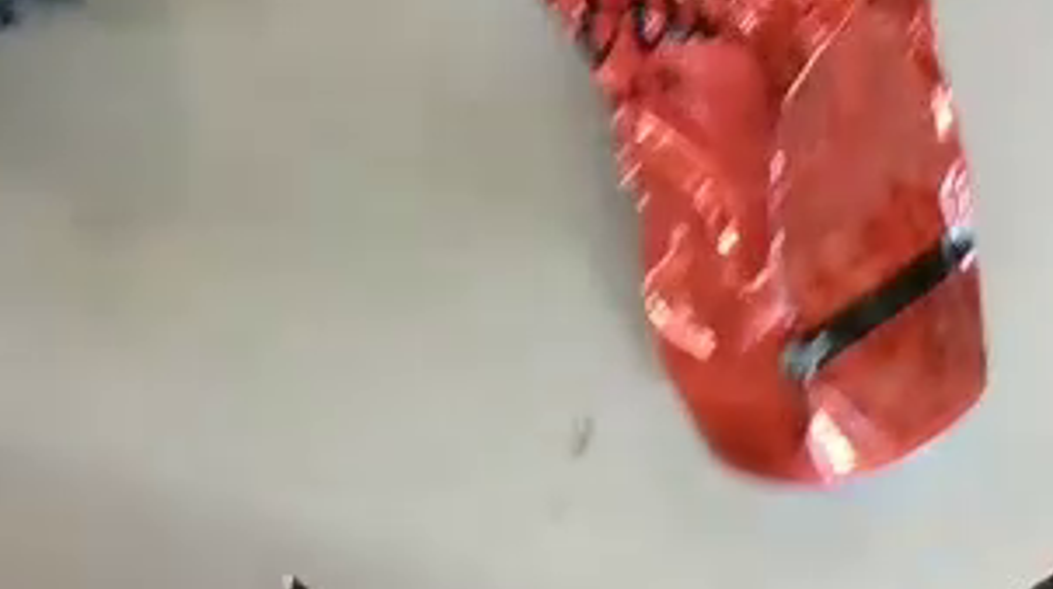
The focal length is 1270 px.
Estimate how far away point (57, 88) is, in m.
0.197
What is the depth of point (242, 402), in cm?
22.4
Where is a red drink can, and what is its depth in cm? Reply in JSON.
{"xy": [747, 74], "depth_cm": 18.0}
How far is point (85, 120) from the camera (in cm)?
20.0
